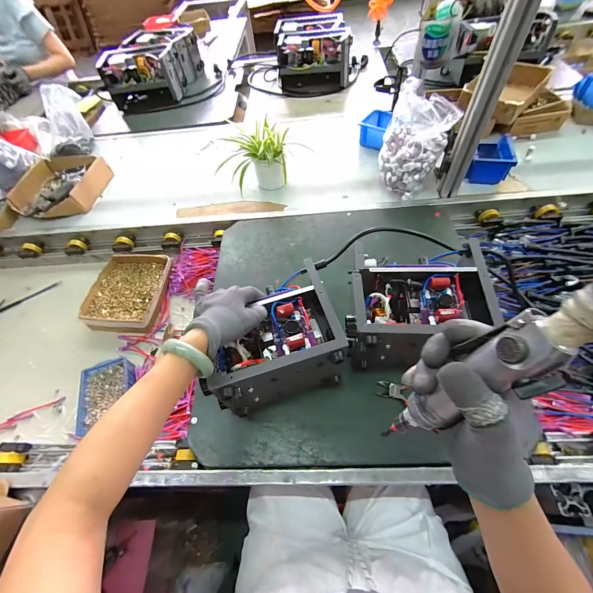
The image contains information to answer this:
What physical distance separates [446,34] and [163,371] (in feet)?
2.136

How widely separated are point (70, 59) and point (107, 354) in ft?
5.781

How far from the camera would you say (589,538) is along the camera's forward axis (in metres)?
0.455

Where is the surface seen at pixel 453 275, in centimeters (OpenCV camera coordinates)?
(26.0, -3.4, 47.9)

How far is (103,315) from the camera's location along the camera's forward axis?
29.05 inches

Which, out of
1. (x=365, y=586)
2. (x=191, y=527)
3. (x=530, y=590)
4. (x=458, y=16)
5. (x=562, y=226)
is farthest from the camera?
(x=191, y=527)

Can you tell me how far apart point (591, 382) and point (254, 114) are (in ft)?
4.241

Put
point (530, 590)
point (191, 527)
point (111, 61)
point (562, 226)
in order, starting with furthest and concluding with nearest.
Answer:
point (111, 61), point (191, 527), point (562, 226), point (530, 590)

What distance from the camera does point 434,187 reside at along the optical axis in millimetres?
805

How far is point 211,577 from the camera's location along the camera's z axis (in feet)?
3.161

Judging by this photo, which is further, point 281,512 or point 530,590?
point 281,512

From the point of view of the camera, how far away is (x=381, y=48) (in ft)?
4.505

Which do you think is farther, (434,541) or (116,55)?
(116,55)

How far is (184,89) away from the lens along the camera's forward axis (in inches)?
52.03

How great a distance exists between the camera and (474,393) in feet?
0.700

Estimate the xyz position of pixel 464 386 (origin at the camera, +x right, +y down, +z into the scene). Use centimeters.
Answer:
(12.7, 6.8, 21.9)

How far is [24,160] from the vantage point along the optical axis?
937 mm

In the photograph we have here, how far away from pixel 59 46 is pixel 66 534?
2.177 meters

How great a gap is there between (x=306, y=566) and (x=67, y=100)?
1.503 metres

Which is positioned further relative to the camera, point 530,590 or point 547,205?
point 547,205

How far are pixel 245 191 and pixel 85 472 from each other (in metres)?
0.805

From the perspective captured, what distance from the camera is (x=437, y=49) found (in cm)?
48.5

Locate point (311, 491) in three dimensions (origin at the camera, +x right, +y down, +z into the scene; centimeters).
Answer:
(3.0, 38.2, 56.9)
